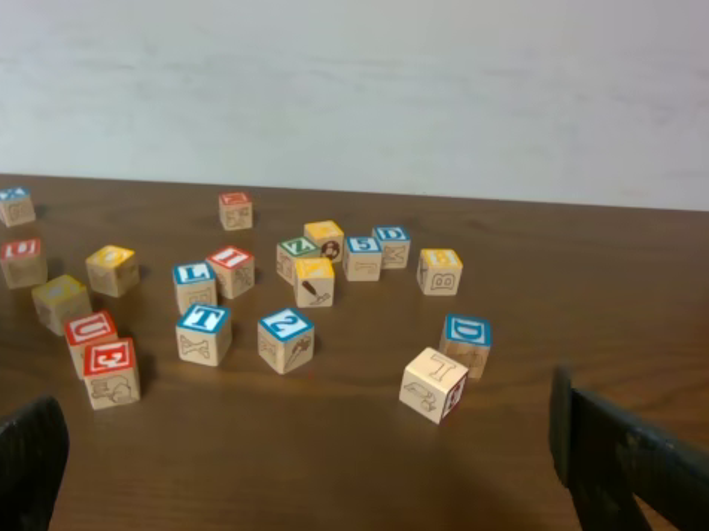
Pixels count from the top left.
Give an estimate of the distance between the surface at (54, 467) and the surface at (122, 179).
In the real scene, the surface at (54, 467) and the surface at (122, 179) are separated by 23.2 inches, point to point.
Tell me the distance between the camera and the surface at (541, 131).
Looking through the camera, the surface at (541, 131) is about 23.7 inches away.
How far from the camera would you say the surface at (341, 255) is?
The surface at (341, 255) sits 17.7 inches from the camera.
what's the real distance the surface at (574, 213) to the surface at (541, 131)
The surface at (574, 213) and the surface at (541, 131) sit about 4.3 inches from each other.
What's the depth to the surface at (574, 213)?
The surface at (574, 213) is at a depth of 24.5 inches.
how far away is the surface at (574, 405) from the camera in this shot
The camera's distance to the surface at (574, 405) comes out to 3.7 inches.
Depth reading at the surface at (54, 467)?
The distance between the lens and the surface at (54, 467) is 3.3 inches.
